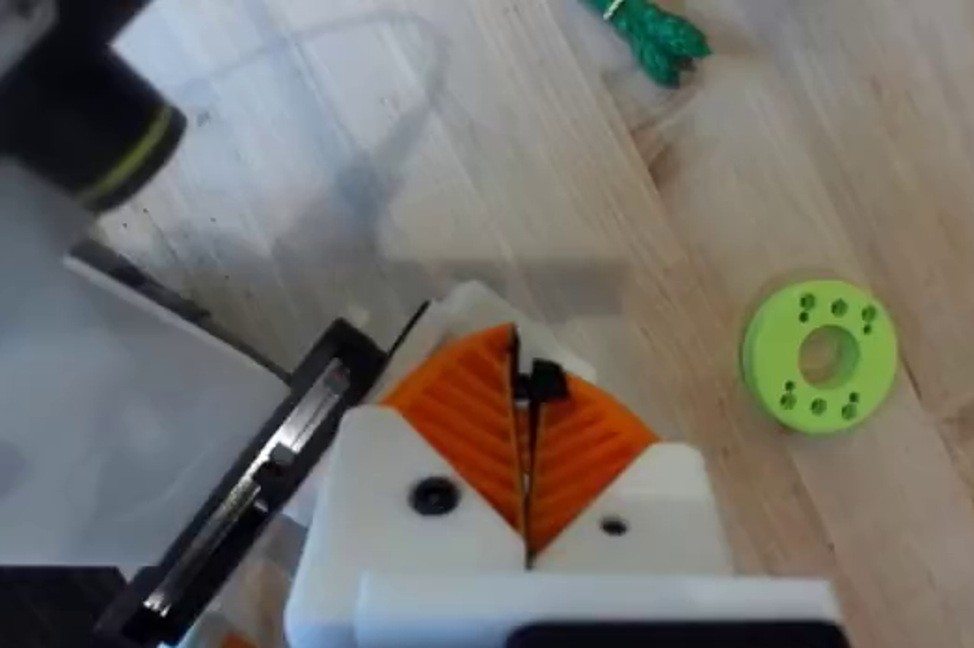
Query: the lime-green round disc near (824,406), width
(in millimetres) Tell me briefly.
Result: About 90 millimeters.
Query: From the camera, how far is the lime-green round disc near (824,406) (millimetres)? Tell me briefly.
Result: Maybe 389 millimeters.
